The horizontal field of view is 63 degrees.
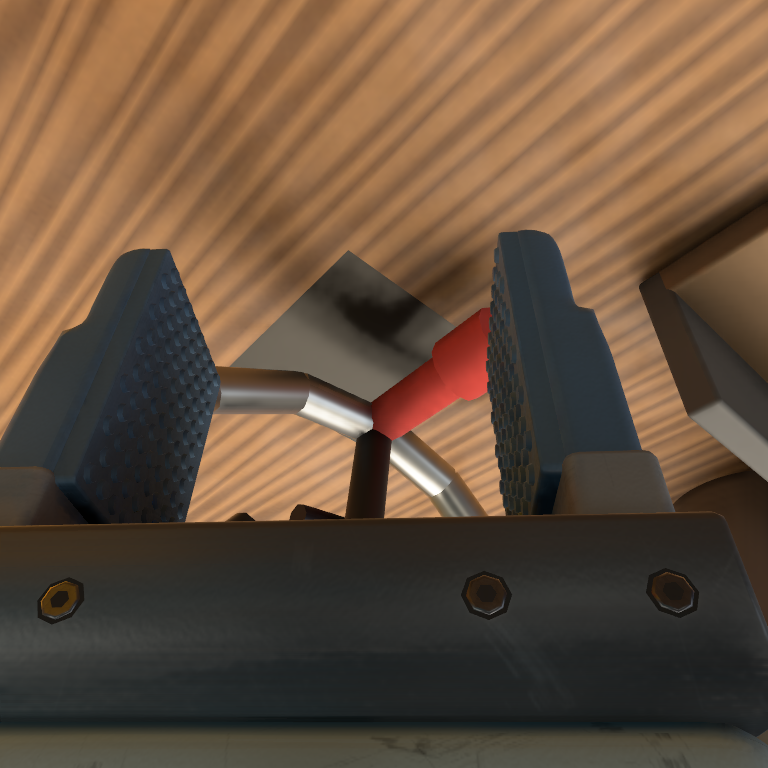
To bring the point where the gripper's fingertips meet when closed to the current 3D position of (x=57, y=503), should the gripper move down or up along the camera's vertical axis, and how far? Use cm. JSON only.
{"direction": "down", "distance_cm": 3.0}

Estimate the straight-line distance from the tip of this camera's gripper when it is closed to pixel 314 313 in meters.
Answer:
0.15

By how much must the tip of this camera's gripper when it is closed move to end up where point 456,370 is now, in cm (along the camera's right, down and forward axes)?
(3.6, 0.9, 10.9)

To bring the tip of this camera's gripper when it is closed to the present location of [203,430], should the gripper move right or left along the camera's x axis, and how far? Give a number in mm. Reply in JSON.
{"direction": "left", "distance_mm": 30}

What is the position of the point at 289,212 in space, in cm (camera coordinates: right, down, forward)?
(-3.5, -6.4, 23.7)

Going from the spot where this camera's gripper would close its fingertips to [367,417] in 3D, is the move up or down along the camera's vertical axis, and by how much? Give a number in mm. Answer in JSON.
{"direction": "down", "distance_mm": 29}

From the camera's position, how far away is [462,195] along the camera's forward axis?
0.753ft

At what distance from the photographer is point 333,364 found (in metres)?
0.30

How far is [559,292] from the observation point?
101 millimetres

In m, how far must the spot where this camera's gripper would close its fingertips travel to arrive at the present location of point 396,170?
0.11

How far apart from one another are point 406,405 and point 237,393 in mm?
70

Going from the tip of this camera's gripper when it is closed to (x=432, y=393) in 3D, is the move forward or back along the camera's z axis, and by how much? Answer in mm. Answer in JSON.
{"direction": "forward", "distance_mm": 122}

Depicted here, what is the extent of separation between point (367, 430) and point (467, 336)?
0.07 m

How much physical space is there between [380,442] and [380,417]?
0.01m

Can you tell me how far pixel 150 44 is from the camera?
0.635 feet

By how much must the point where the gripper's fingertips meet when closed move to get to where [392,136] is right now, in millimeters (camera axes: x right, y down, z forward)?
(11, -70, 83)

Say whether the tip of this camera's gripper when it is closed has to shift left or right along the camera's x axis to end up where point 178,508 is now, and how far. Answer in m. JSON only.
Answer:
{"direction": "left", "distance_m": 0.030}

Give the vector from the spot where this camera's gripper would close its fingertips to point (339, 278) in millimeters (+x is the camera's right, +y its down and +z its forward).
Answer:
(-10, -29, 129)

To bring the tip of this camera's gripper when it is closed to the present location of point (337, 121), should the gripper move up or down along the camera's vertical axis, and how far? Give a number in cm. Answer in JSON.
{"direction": "up", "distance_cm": 7.3}

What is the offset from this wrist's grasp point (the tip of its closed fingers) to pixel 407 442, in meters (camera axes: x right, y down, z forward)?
(0.019, 0.040, 0.149)
